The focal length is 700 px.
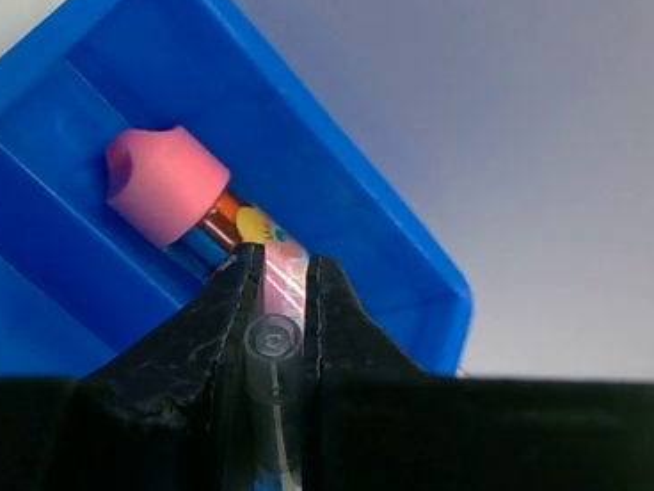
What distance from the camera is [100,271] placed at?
22.9cm

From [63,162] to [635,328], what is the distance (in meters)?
0.273

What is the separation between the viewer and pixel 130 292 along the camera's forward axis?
0.233 metres

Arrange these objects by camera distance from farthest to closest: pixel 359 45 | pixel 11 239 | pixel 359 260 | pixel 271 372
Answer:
pixel 359 260, pixel 359 45, pixel 11 239, pixel 271 372

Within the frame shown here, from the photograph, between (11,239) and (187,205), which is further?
(187,205)

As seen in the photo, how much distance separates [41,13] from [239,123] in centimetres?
9.7

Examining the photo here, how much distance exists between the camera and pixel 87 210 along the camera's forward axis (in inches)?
10.19

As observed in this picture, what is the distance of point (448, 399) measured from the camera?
35 millimetres

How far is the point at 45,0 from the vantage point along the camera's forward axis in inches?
10.99

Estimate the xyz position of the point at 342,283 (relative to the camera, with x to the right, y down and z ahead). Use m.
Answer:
(0.003, 0.007, 0.124)

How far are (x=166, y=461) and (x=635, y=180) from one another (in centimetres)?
27.1

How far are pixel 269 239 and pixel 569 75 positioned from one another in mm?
130

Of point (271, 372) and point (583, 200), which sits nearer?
point (271, 372)

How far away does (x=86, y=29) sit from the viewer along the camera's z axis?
198mm

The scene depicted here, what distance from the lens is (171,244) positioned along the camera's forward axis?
264 mm

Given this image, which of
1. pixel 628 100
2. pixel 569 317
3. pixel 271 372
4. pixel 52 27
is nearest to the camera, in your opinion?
pixel 271 372

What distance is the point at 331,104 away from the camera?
1.011ft

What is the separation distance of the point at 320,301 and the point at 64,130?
0.616ft

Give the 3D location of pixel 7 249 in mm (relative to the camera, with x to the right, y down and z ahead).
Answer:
(-108, 1, 235)

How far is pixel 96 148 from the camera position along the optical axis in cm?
27.0

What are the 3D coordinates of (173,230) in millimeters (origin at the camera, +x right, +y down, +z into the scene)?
(-57, -6, 257)

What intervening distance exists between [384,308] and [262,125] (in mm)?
102
